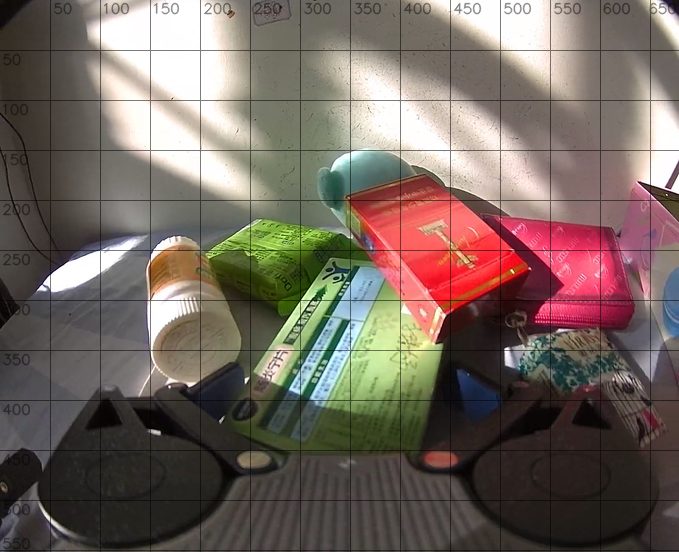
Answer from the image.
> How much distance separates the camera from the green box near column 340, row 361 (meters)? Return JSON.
{"estimate_m": 0.132}
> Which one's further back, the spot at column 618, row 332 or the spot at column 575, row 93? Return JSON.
{"estimate": "spot at column 575, row 93"}
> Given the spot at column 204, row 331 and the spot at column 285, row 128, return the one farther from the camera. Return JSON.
{"estimate": "spot at column 285, row 128"}
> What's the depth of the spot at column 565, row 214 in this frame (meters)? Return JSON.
{"estimate_m": 0.252}
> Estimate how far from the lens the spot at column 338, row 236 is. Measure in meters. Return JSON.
{"estimate_m": 0.235}
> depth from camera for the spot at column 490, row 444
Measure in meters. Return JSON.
{"estimate_m": 0.062}
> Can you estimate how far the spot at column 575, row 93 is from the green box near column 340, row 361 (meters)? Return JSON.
{"estimate_m": 0.284}
